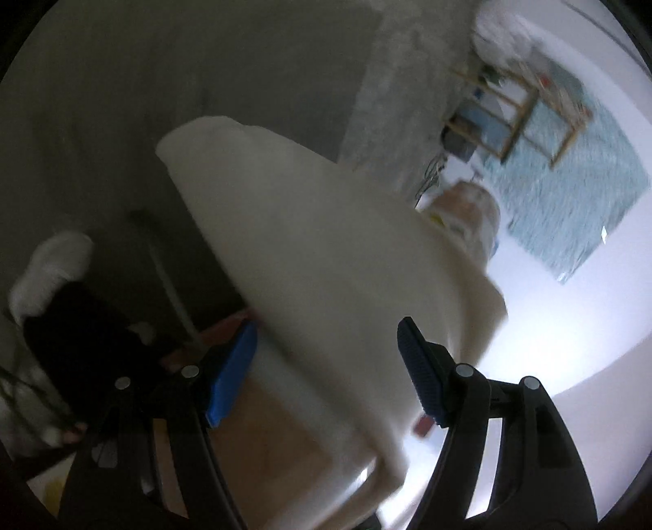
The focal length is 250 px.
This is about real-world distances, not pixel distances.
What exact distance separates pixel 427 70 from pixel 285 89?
72.3cm

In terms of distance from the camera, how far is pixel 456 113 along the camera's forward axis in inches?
47.82

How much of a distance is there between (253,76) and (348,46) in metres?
0.236

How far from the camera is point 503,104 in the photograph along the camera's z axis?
113.7 cm

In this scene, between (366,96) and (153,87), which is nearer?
(153,87)

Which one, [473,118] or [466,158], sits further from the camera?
[466,158]

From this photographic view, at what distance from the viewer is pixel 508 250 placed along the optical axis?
5.553 feet

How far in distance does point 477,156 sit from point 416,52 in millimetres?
1306

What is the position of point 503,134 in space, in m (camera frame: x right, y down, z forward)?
(1.074, -0.765, 1.116)

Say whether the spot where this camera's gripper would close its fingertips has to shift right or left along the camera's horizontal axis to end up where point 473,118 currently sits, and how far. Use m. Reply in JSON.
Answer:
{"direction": "right", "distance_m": 0.940}

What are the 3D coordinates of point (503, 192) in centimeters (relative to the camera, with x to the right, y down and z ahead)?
(134.8, -51.0, 152.7)

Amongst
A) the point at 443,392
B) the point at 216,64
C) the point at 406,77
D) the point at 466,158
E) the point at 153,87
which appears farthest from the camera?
the point at 466,158

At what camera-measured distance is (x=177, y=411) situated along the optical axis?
0.161ft

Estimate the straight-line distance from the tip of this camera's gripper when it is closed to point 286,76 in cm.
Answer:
34.9

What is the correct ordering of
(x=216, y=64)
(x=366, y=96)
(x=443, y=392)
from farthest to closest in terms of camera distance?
(x=366, y=96)
(x=216, y=64)
(x=443, y=392)

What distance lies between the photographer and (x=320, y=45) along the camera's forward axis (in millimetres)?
297

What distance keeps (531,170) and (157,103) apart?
2.058m

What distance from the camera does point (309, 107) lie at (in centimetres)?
38.8

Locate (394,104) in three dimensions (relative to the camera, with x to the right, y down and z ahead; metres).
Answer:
(0.210, -0.492, 0.667)

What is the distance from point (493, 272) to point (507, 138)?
1.358 meters

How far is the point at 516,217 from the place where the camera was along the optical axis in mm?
1541

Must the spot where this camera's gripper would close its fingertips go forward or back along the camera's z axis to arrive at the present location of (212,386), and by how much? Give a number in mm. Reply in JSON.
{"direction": "back", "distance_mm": 65}

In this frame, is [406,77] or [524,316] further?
[524,316]

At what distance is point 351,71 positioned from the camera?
1.314 ft

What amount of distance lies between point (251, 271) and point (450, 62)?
123.3 cm

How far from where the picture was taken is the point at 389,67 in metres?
0.513

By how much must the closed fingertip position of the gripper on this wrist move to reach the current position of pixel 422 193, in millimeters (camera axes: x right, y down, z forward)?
(751, -551, 1716)
